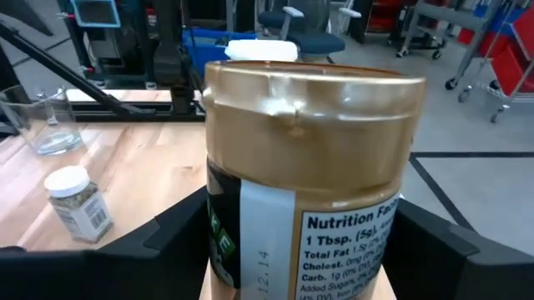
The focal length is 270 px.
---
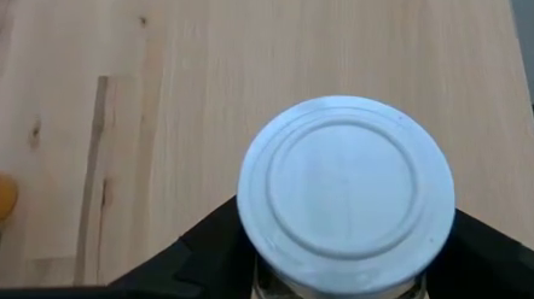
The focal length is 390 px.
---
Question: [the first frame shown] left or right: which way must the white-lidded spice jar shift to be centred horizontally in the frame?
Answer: Right

